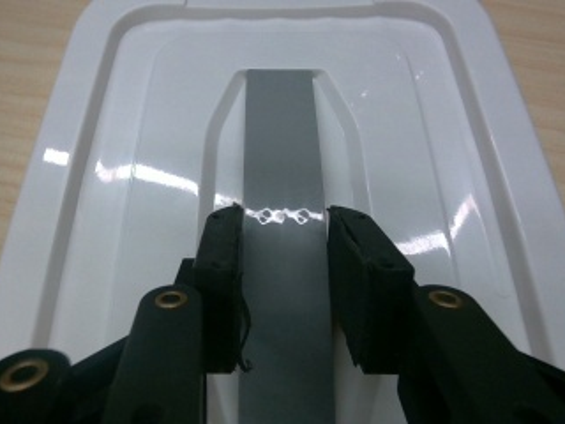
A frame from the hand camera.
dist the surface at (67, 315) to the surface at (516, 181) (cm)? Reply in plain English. ~15.1 cm
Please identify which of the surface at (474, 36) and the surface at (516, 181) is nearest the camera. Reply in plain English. Going with the surface at (516, 181).
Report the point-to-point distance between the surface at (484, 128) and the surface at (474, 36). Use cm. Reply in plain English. Best guess: 4.5 cm.
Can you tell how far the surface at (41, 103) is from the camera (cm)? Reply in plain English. 14.8 cm from the camera.
